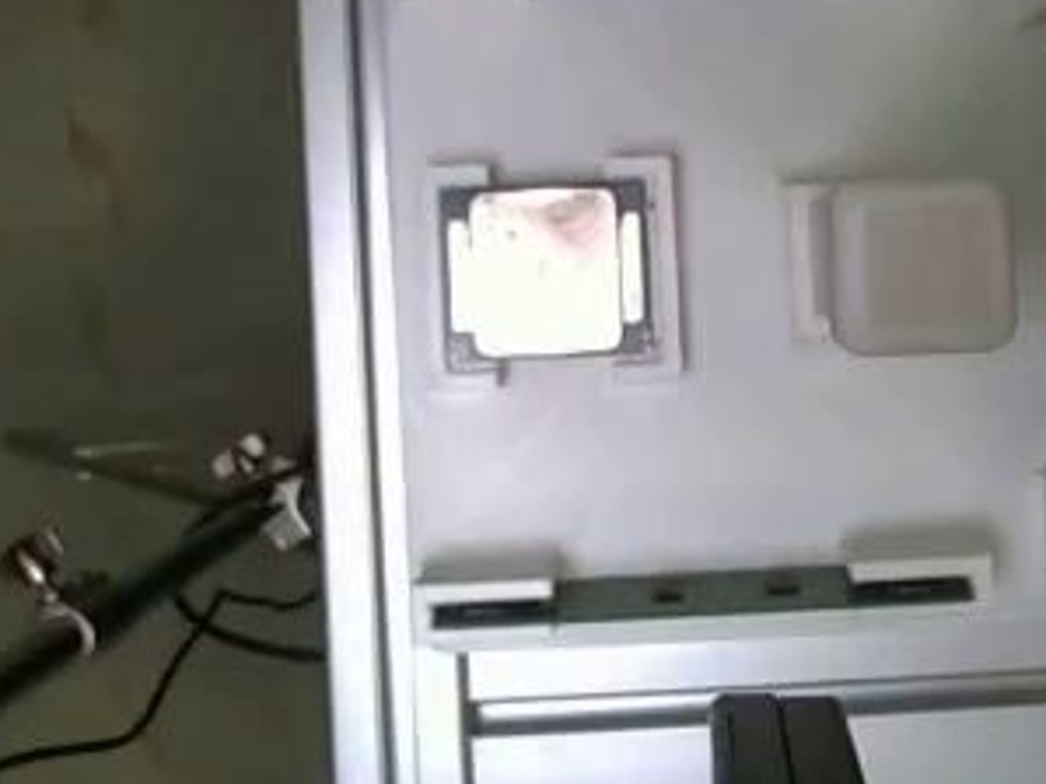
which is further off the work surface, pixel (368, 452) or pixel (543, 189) pixel (543, 189)
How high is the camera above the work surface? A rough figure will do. ~15 inches
